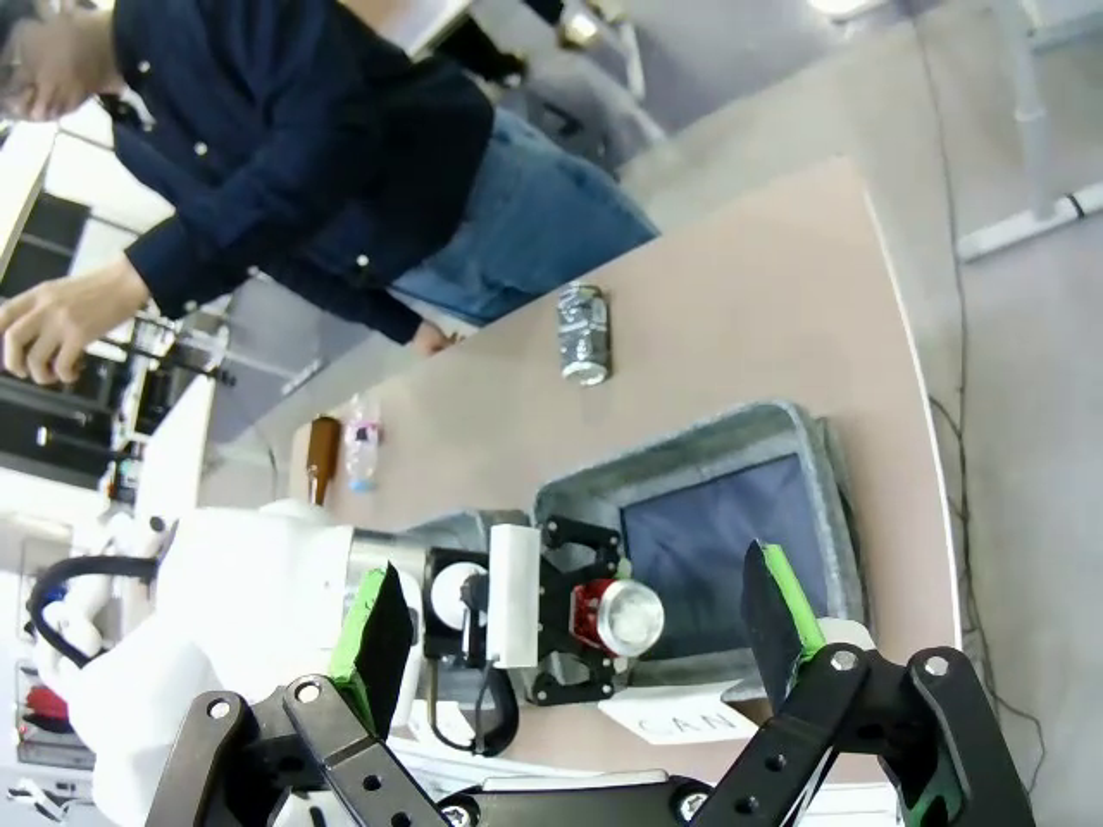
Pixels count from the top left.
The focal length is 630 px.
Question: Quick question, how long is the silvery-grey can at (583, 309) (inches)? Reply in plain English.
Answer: The longest measurement of the silvery-grey can at (583, 309) is around 4.7 inches.

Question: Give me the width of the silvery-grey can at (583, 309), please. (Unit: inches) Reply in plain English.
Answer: The real-world width of the silvery-grey can at (583, 309) is close to 2.3 inches.

